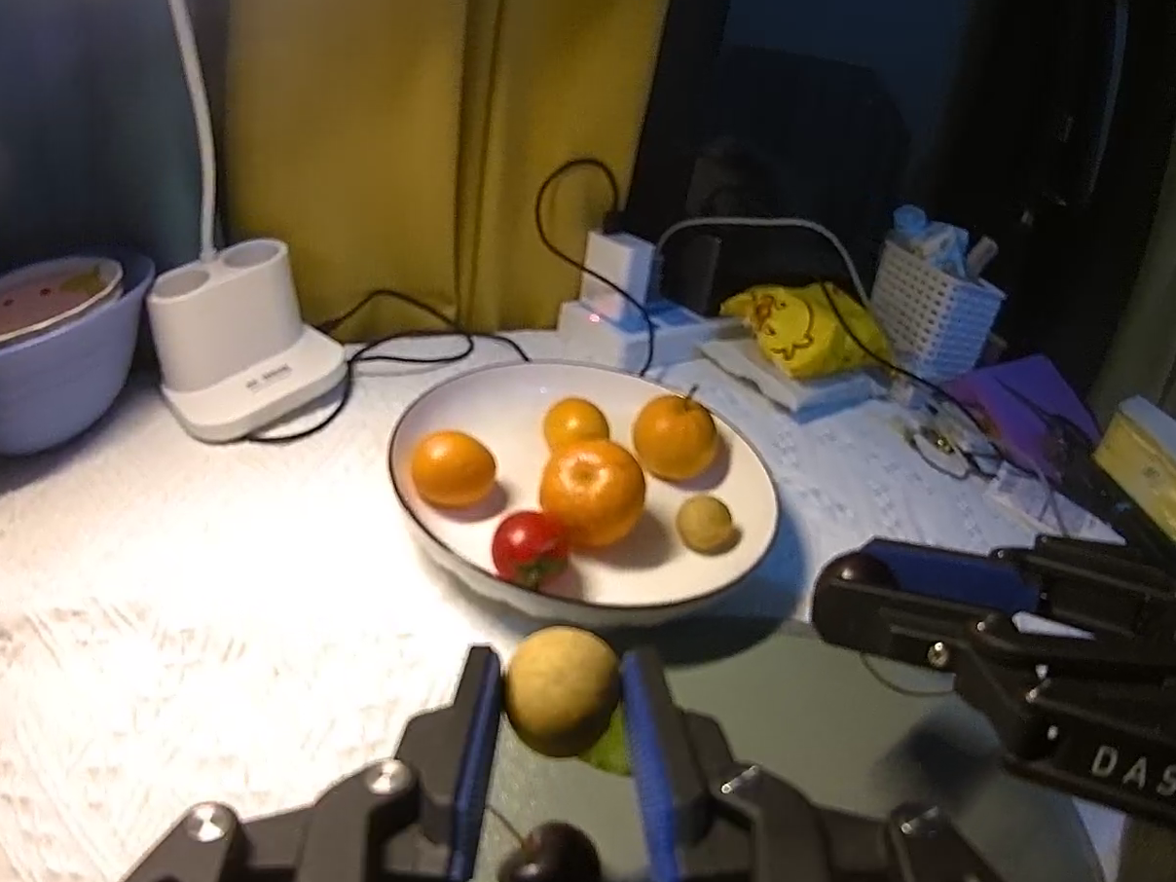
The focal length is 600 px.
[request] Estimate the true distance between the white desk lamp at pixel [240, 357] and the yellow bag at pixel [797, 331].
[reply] Somewhere around 14.2 inches.
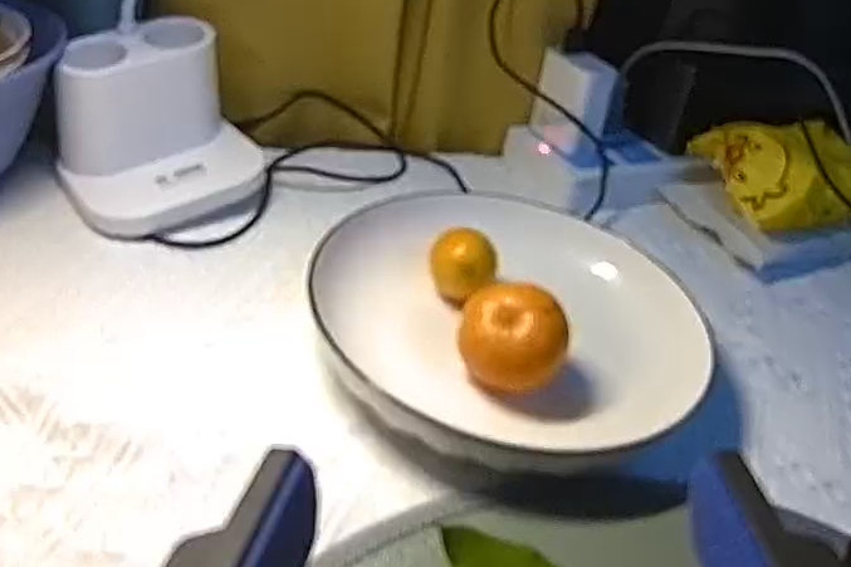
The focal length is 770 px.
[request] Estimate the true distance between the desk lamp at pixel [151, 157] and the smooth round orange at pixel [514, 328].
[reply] Somewhere around 8.7 inches.
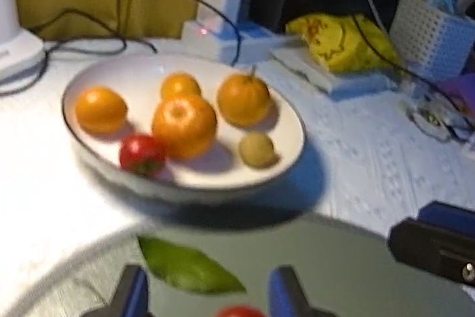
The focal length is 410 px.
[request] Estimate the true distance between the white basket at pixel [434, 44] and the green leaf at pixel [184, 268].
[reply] Somewhere around 17.9 inches.
